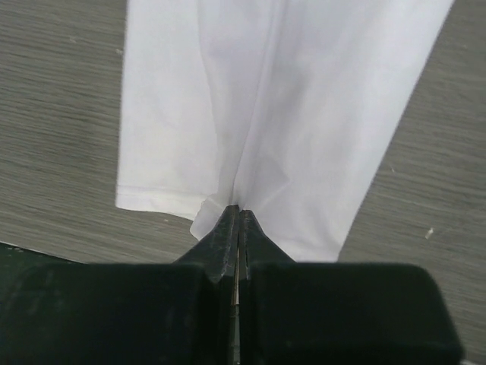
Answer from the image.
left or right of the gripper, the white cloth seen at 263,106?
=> right
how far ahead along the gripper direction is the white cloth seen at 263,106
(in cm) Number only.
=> 8.1
